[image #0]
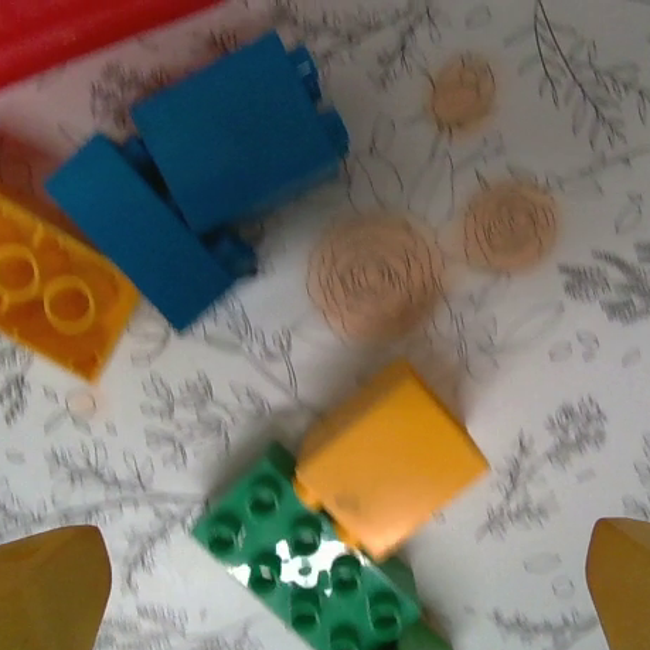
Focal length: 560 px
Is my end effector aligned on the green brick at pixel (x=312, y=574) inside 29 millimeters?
no
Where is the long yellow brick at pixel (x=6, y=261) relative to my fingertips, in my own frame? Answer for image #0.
89 millimeters to the left, 29 millimeters up and 70 millimeters forward, relative to the hand.
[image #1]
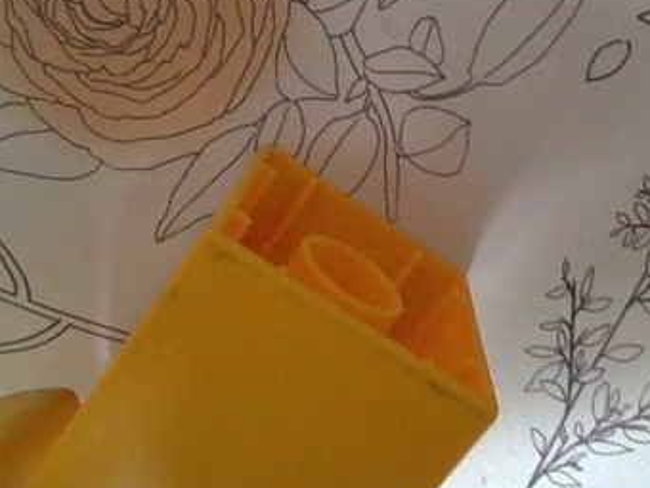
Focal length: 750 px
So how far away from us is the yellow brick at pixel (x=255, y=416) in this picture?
66 millimeters, roughly.
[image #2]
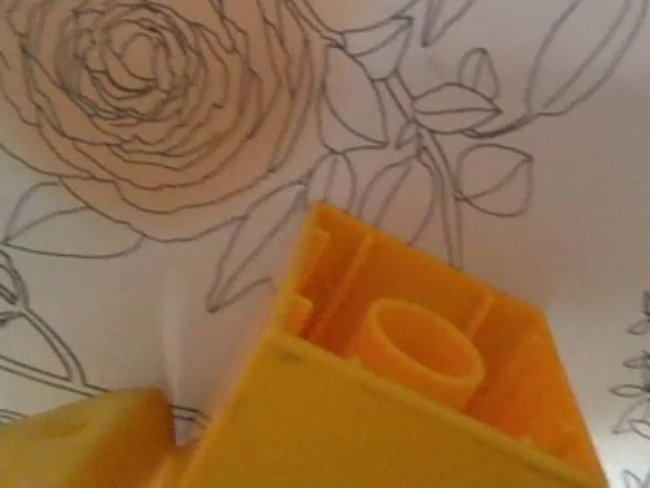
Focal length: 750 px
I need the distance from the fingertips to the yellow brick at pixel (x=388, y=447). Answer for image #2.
About 35 millimeters.
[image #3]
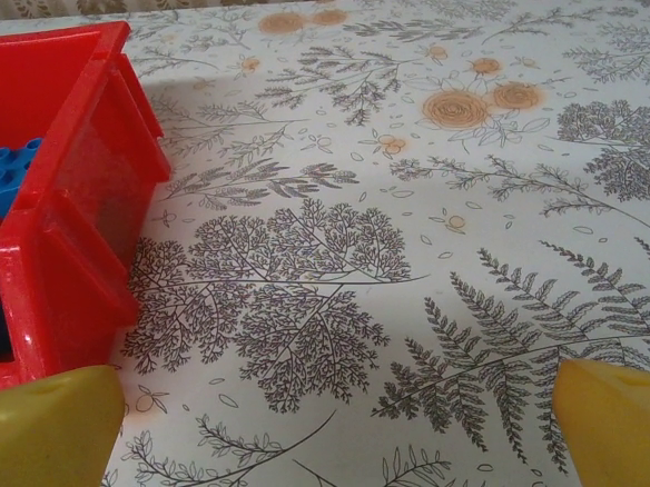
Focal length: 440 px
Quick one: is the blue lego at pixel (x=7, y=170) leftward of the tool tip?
yes
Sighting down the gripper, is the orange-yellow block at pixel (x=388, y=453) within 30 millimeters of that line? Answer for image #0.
yes
